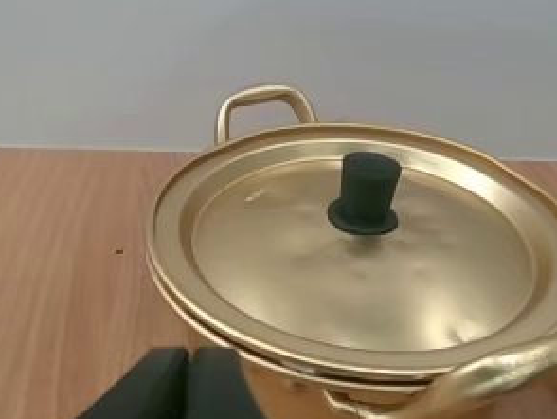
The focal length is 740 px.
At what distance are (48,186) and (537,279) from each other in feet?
0.962

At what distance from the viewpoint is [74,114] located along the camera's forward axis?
0.476m

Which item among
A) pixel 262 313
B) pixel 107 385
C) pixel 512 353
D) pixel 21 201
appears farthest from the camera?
pixel 21 201

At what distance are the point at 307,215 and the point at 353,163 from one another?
2.8 cm

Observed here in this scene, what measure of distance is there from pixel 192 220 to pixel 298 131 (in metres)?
0.084

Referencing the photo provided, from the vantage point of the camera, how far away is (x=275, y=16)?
44.8 centimetres

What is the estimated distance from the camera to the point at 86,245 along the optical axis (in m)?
0.396

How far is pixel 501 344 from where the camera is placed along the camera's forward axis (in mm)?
236

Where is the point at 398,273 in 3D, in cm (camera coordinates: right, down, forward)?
(4.2, 2.3, 26.1)

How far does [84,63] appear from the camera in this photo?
45.8 centimetres

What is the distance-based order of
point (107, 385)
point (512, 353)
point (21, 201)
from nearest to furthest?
point (512, 353) → point (107, 385) → point (21, 201)

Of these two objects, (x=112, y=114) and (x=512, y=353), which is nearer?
(x=512, y=353)

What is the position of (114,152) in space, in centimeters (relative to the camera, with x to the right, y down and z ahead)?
(-10.8, -3.8, 48.5)

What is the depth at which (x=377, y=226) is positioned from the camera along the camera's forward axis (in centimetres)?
27.9

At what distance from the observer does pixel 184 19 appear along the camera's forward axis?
446 mm

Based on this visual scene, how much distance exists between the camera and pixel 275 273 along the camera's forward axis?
264 mm

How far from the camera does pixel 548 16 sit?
1.501ft

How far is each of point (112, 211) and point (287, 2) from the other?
6.40 inches

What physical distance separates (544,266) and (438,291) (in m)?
0.050

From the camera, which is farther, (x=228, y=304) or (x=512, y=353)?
(x=228, y=304)

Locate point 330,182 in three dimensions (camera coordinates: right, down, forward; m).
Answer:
(0.022, -0.012, 0.318)

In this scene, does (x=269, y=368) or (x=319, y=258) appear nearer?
(x=269, y=368)

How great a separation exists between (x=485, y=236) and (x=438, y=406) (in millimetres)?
100
